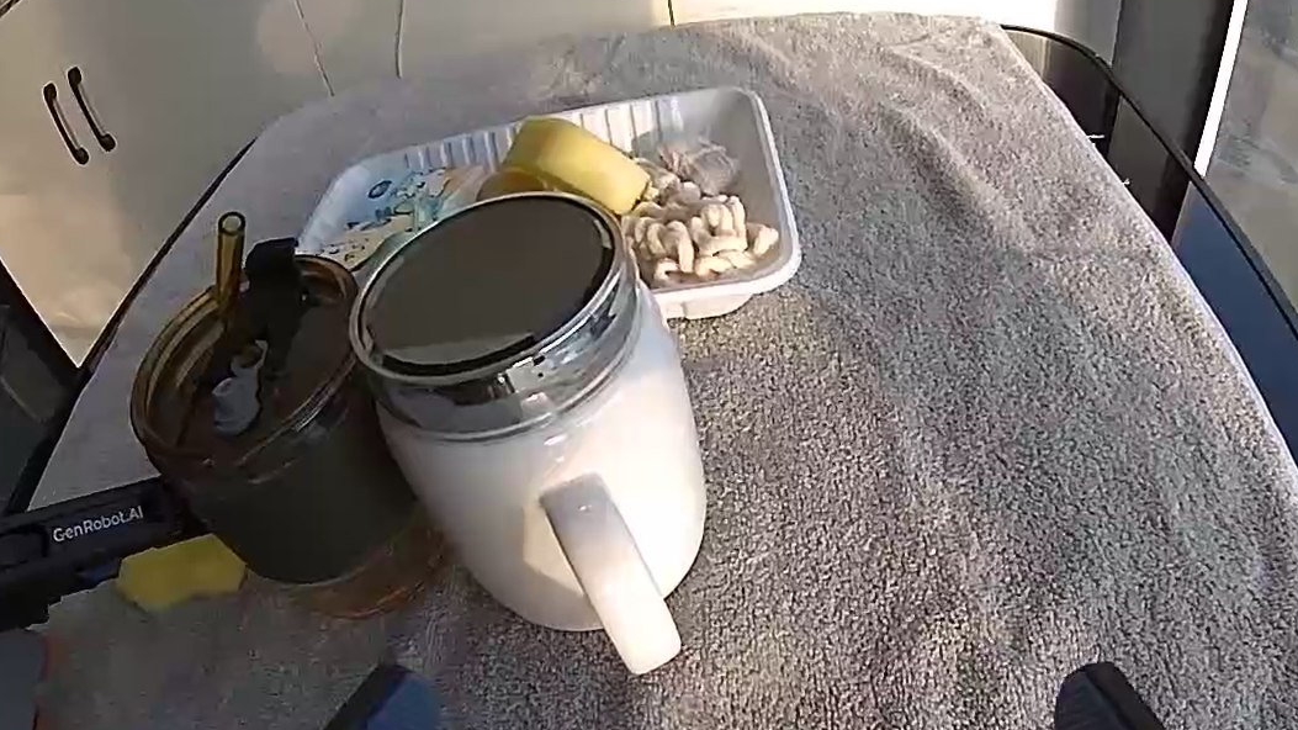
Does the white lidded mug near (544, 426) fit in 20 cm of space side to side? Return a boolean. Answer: true
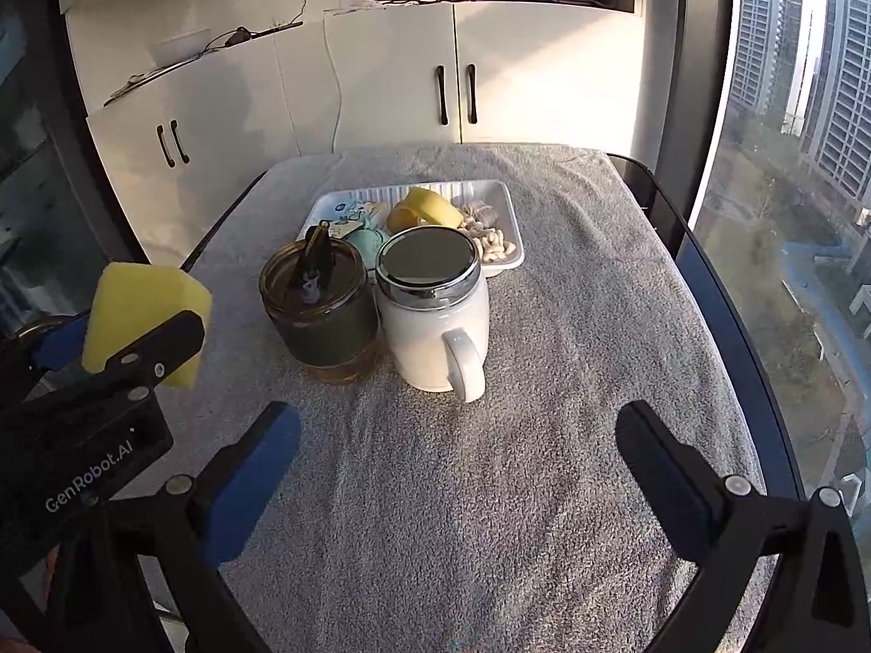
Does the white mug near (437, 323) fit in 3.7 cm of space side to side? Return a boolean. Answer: false
